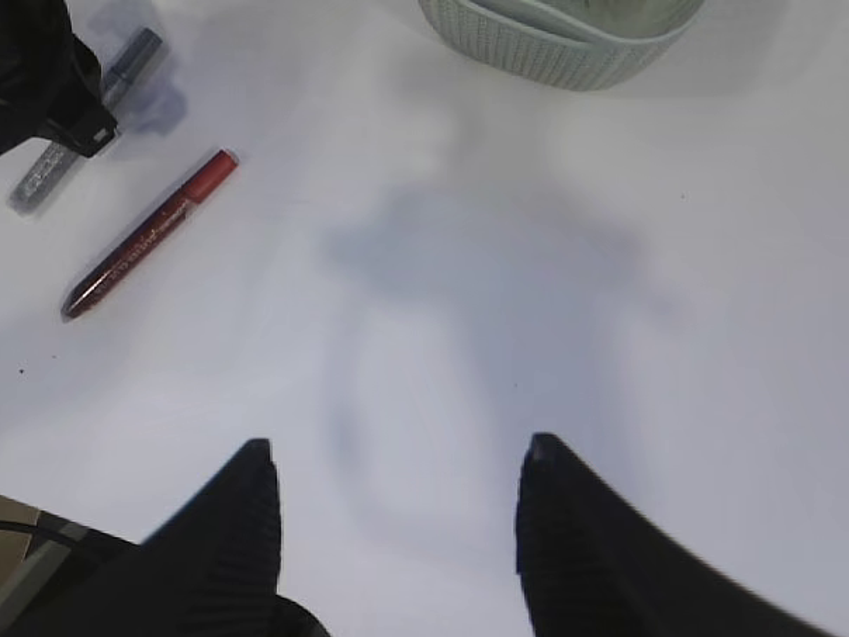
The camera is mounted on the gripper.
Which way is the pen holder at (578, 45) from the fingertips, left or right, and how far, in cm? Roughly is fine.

9cm to the right

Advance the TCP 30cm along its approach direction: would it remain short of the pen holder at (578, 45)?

no

